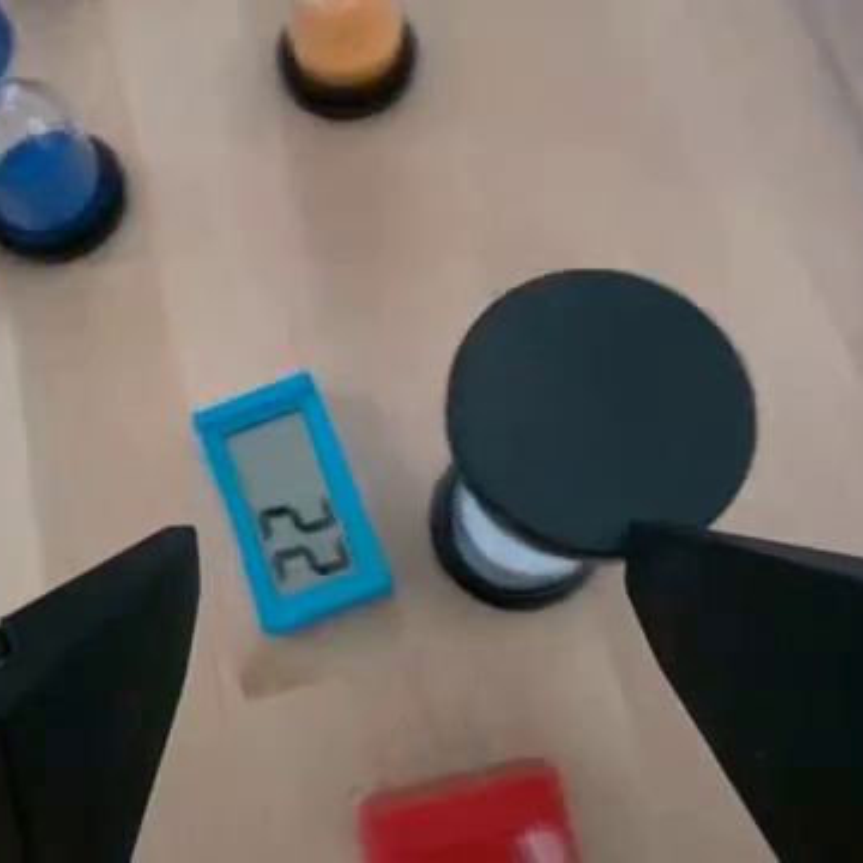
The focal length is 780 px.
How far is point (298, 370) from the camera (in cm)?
22.9
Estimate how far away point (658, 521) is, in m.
0.102
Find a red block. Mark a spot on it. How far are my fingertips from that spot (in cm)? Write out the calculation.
Where the fingertips would meet: pixel (424, 559), depth ~ 10.9 cm
Red block: pixel (473, 813), depth ~ 16.8 cm
Forward = object depth - fingertip depth = 16.8 - 10.9 = 5.9 cm
Right of the fingertips ~ 1.7 cm
Down from the fingertips ~ 6.5 cm
Total distance = sqrt(forward**2 + right**2 + down**2) = sqrt(5.9**2 + 1.7**2 + 6.5**2) = 8.9 cm
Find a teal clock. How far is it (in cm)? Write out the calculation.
Position in the image: (288, 538)
Edges: (250, 392), (331, 615)
Apparent span = sqrt((331 - 250)**2 + (615 - 392)**2) = 237 px
True span ~ 6.2 cm
Distance from the camera = focal length * true span / apparent span = 780 * 6.2 / 237 = 20.4 cm
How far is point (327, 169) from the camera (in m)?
0.248
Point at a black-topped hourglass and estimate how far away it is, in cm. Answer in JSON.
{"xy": [598, 420], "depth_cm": 11.8}
